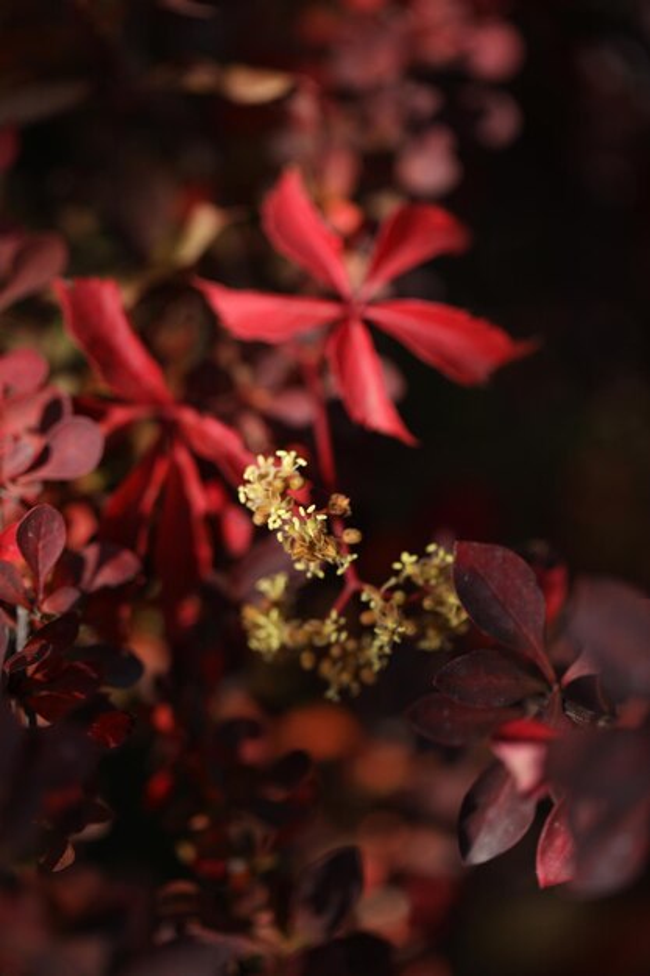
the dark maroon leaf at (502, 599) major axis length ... 3.3 cm
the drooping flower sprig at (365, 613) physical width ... 4.3 cm
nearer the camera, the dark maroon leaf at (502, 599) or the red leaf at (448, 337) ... the dark maroon leaf
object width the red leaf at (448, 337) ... 1.5 cm
